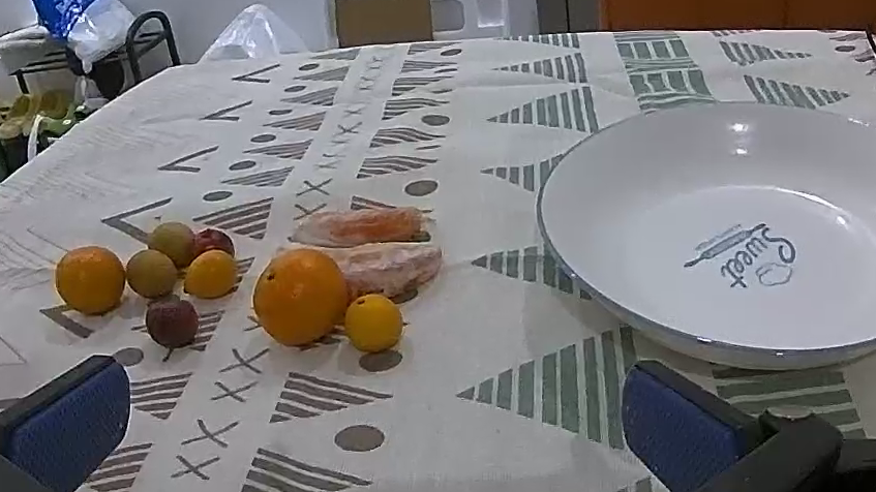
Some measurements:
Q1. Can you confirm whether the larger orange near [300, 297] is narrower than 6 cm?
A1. yes

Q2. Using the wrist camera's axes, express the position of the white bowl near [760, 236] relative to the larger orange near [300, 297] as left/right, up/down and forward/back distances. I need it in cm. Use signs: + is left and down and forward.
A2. -21.8, -2.3, +1.1

